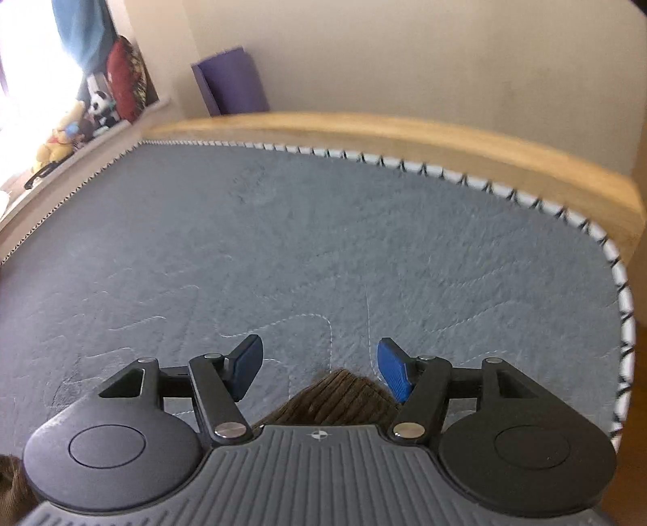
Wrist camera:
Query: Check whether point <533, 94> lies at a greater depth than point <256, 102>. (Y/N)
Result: N
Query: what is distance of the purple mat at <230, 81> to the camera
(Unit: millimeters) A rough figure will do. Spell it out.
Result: seven hundred ninety millimetres
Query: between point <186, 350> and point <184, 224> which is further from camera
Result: point <184, 224>
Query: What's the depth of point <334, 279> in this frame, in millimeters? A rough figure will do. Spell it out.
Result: two hundred fifty-seven millimetres
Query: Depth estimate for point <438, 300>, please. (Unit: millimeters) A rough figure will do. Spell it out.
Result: two hundred sixteen millimetres
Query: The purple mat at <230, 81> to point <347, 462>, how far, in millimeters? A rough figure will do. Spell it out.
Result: one thousand thirty-five millimetres
